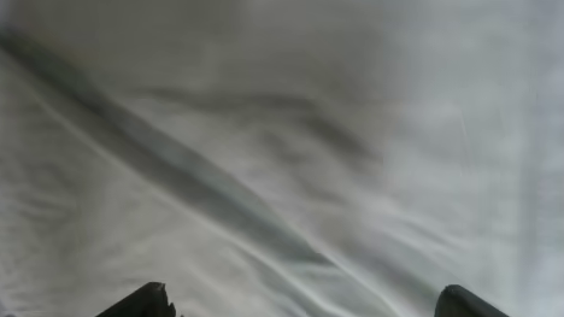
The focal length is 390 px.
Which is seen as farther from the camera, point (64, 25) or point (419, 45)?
point (64, 25)

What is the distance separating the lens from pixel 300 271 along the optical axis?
195mm

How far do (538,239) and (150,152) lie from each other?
7.59 inches

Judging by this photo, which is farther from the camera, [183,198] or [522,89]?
[183,198]

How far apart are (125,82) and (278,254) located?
12.7cm

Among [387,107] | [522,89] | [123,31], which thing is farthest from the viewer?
[123,31]

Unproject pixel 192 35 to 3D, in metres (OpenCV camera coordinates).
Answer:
(-0.044, -0.060, 0.194)

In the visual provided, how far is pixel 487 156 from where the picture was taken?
14.3 cm

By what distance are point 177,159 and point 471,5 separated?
6.22 inches

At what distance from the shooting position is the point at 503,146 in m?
0.139

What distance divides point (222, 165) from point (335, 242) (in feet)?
0.228

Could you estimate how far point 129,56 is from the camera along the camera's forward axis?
21.7 cm

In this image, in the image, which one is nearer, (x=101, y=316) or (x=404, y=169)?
(x=101, y=316)

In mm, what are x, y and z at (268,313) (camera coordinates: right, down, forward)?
(-7, 84, 211)

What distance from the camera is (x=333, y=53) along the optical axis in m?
0.162

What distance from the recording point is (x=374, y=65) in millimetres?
155

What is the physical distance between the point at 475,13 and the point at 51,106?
24.9 cm

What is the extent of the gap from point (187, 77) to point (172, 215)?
79 mm

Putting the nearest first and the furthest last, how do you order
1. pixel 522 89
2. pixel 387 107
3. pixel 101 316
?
pixel 101 316
pixel 522 89
pixel 387 107

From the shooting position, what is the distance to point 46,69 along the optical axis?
0.826 feet

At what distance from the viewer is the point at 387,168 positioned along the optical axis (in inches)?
6.38

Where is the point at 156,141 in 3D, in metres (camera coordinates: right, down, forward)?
(-0.069, -0.009, 0.221)

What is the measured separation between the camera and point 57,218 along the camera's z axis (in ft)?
0.931
